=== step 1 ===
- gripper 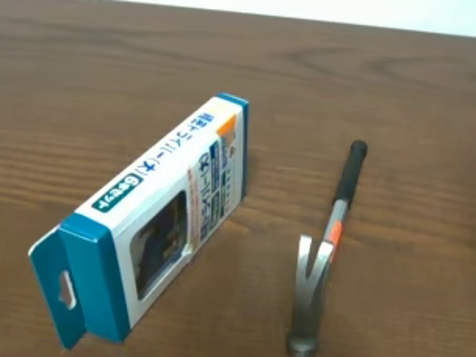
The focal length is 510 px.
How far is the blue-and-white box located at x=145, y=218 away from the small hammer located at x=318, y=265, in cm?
8.4
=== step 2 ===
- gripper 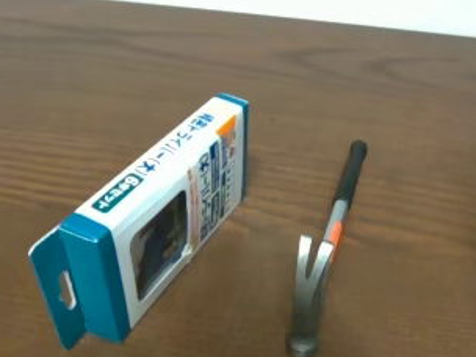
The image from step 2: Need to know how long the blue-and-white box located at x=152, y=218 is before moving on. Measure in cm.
14.4
